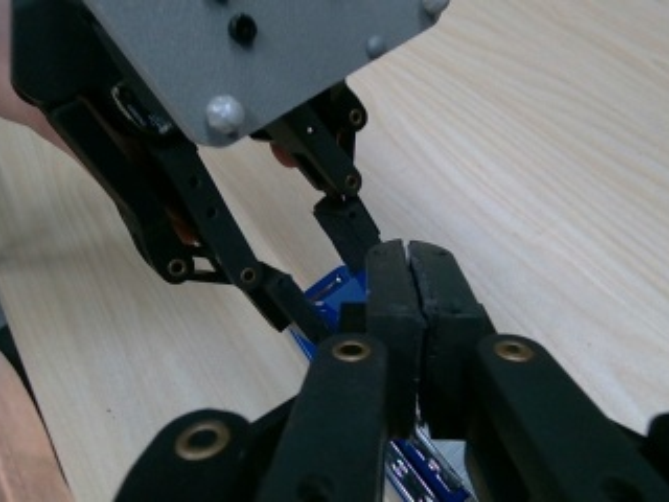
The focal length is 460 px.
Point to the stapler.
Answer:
(335, 300)

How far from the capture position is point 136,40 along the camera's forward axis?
76 millimetres

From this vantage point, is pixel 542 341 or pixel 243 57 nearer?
pixel 243 57

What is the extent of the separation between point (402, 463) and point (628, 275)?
0.504ft

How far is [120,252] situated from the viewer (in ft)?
0.927

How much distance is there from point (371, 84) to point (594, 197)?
16.6 cm

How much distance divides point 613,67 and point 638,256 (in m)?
0.145

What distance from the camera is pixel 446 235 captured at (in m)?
0.257

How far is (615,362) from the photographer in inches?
8.32

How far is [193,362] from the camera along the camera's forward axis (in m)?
0.244

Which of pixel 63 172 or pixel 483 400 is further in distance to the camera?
pixel 63 172

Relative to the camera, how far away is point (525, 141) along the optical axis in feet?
0.914

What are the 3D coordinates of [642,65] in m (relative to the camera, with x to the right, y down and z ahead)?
(0.211, -0.126, 0.294)

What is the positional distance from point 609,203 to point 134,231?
0.246 m

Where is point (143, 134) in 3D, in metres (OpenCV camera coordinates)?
(-0.049, -0.030, 0.120)

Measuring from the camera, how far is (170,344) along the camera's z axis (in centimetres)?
25.0

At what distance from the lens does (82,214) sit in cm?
29.9

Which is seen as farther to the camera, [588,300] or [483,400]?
[588,300]
